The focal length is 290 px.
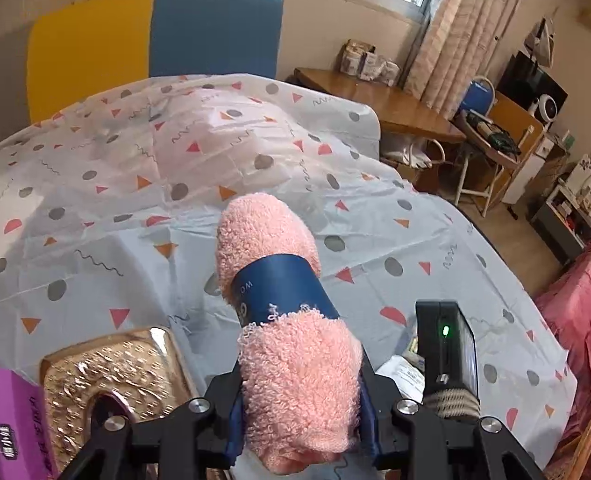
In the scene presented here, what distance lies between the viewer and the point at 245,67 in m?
0.726

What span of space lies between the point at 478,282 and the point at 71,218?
26.81 inches

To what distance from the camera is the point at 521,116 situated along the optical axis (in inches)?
52.20

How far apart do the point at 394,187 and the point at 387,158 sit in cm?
44.9

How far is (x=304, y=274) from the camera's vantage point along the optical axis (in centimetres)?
11.8

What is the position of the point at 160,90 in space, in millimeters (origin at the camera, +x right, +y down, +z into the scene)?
(-314, -363, 558)

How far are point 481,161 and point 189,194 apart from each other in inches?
73.30

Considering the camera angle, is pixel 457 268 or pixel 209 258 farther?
pixel 457 268

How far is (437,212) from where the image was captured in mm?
521

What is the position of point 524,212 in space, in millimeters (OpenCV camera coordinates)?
(2012, -320, 1931)

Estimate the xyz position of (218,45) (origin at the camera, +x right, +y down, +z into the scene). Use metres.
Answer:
(-0.214, -0.554, 0.652)

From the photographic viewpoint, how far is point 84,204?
14.96 inches

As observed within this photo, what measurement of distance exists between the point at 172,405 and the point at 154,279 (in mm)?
187

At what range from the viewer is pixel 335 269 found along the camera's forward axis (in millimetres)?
374

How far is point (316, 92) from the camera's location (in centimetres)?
65.0

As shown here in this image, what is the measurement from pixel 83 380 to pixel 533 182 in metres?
2.688

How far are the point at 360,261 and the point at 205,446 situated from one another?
35.4 centimetres

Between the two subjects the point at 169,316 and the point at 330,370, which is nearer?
the point at 330,370

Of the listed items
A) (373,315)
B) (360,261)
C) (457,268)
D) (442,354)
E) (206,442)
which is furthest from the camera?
(457,268)

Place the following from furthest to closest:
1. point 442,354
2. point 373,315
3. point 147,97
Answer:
point 147,97 > point 373,315 > point 442,354

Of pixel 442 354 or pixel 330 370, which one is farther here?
pixel 442 354

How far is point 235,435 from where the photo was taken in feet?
0.225

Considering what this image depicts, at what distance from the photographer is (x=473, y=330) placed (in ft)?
1.137
